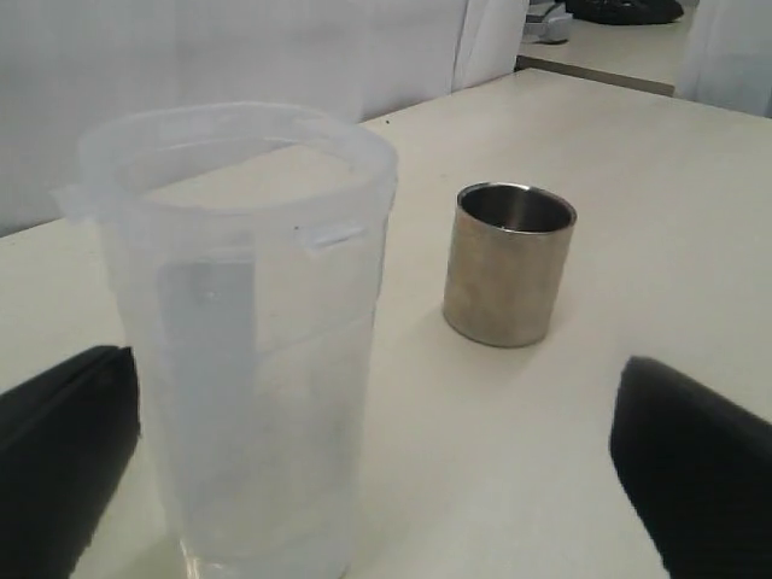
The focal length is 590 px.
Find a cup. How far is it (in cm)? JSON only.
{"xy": [504, 298], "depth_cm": 34.0}
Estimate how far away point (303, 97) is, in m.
0.636
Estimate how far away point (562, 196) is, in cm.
55.7
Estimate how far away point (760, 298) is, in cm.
41.9
